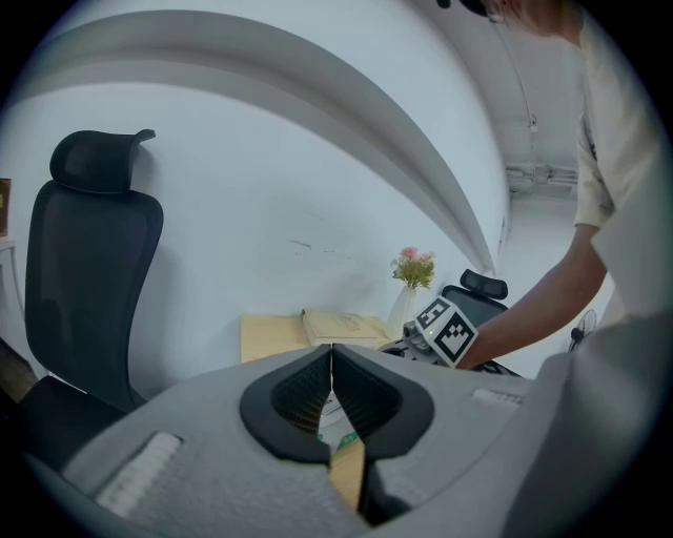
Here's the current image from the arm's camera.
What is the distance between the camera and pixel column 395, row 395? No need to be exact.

Approximately 5 cm.

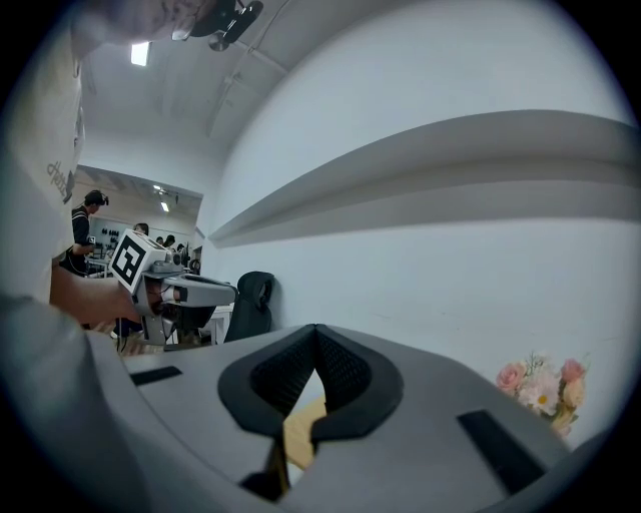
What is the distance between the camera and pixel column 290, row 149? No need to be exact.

Approximately 54 cm.

